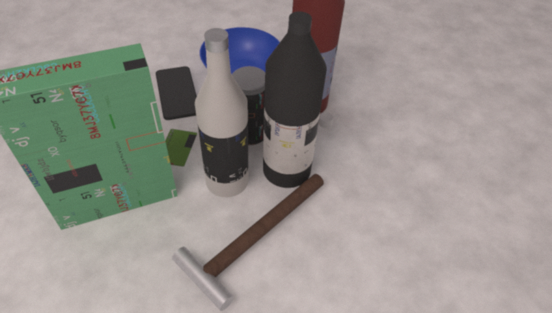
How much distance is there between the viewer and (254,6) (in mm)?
1157

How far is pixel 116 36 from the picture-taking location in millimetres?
1052

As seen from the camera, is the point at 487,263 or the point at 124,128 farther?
the point at 487,263

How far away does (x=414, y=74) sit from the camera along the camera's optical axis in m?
1.00

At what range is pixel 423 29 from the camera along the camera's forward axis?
3.675 ft

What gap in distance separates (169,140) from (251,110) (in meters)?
0.18

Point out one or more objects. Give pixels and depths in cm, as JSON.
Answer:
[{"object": "card", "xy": [179, 146], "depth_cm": 83.8}, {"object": "box", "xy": [88, 134], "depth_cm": 59.4}, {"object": "bottle", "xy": [292, 104], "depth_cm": 63.3}, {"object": "hammer", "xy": [240, 246], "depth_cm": 68.2}]

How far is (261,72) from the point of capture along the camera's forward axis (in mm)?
767

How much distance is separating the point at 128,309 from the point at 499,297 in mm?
547

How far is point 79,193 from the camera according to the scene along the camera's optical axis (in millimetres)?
669

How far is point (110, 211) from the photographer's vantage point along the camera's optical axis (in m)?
0.73

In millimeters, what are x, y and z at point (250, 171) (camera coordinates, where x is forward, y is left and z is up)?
(806, 46, -28)

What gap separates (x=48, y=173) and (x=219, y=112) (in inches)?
9.87

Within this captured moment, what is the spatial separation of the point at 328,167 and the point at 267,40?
1.148 ft

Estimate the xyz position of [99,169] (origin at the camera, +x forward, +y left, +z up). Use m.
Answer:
(0.650, 0.256, -0.019)

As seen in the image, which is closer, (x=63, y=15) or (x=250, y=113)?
(x=250, y=113)

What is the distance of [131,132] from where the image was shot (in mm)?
621

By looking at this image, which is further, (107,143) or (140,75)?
(107,143)
